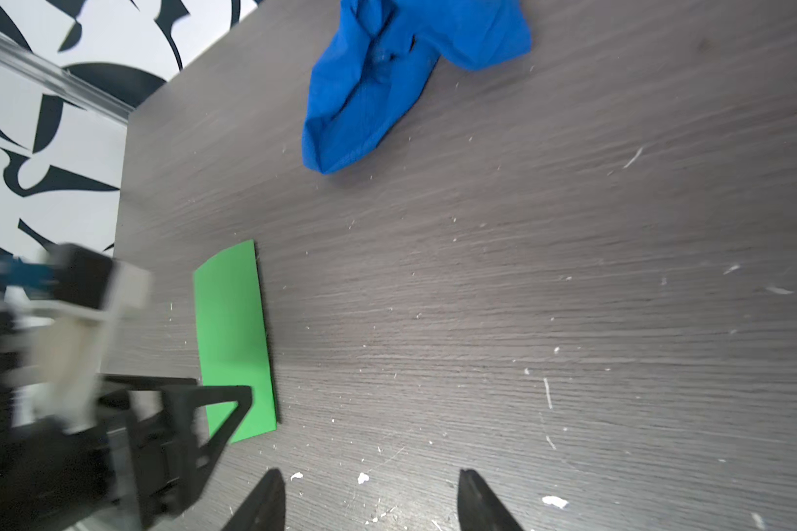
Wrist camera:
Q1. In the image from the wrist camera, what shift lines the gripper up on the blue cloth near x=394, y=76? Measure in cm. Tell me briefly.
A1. Slide 2.2 cm right and 11.6 cm up.

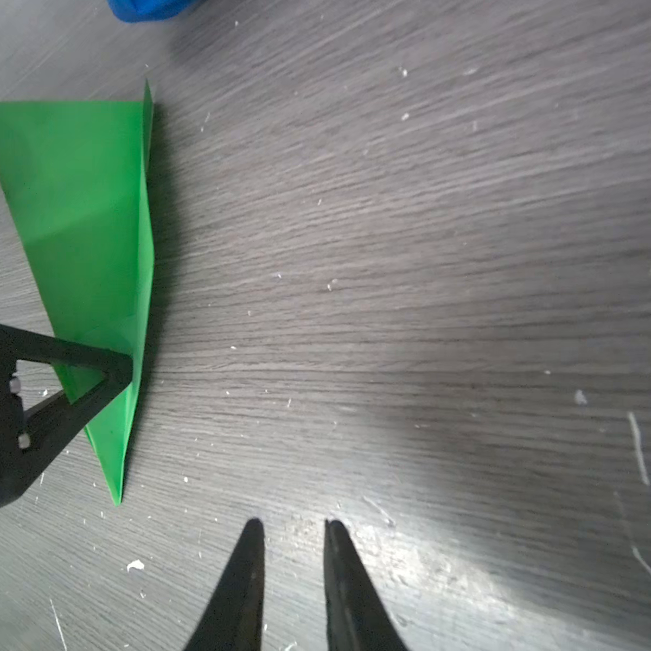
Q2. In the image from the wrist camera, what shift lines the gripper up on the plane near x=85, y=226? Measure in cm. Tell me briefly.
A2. Slide 10.4 cm left and 4.8 cm up.

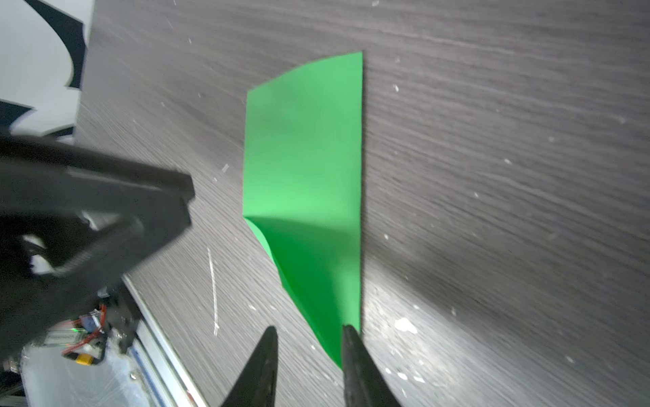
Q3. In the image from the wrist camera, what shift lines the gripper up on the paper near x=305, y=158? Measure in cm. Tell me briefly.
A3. Slide 0.2 cm left and 4.1 cm up.

